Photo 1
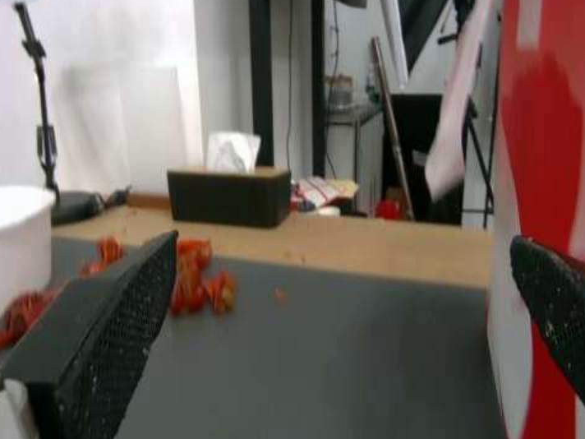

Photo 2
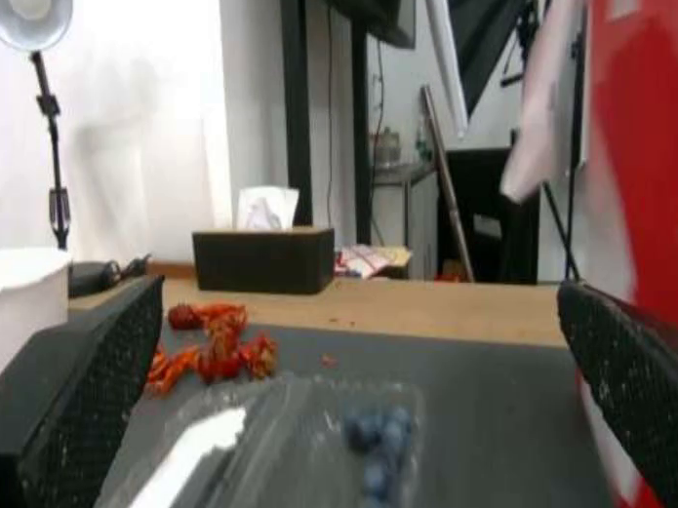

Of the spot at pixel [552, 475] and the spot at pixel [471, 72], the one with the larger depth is the spot at pixel [471, 72].
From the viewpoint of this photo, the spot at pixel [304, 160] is 1005 mm away.
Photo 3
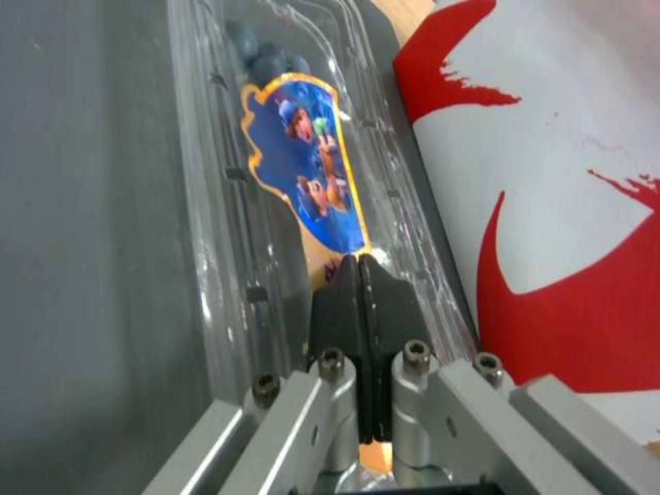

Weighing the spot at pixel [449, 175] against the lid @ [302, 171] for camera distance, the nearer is the lid @ [302, 171].
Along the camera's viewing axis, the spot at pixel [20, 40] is 109 mm out.
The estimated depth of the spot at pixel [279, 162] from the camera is 152 mm.
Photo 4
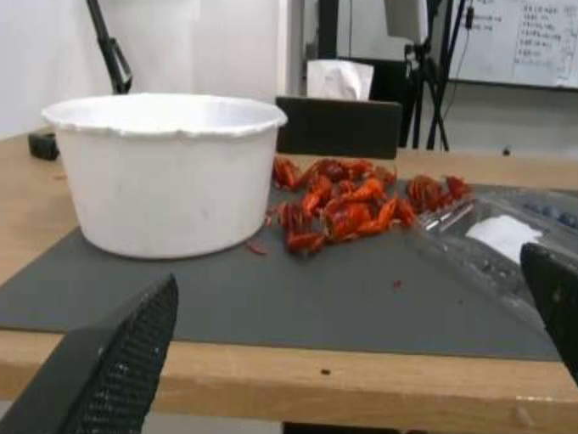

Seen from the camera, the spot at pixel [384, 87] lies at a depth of 2560 mm.
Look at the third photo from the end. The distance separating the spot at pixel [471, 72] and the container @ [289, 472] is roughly 1074 mm.
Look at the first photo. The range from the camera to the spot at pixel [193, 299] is 490 mm.
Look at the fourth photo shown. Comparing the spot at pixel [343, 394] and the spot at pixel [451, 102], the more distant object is the spot at pixel [451, 102].
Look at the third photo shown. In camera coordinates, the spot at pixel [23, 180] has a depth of 94 mm.
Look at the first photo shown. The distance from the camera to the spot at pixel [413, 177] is 2644 mm.
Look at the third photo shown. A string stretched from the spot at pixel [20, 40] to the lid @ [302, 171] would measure 102 mm.
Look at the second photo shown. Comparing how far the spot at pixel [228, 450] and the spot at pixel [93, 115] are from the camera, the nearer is the spot at pixel [228, 450].
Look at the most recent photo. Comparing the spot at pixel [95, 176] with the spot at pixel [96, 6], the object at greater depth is the spot at pixel [96, 6].
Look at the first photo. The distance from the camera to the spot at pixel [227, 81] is 974 mm.
